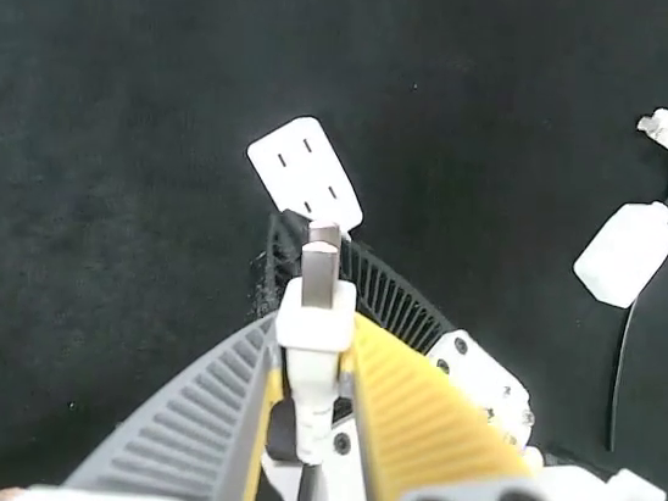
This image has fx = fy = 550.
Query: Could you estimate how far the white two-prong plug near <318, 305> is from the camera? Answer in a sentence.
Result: The distance from the camera to the white two-prong plug near <318, 305> is 0.120 meters.
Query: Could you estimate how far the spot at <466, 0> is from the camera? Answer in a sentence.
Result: The camera sees the spot at <466, 0> at a depth of 0.264 meters.
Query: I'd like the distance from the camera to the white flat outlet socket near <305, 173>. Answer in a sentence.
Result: From the look of it, the white flat outlet socket near <305, 173> is 0.241 meters from the camera.
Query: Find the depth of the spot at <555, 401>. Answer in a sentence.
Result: The distance from the camera to the spot at <555, 401> is 0.319 meters.
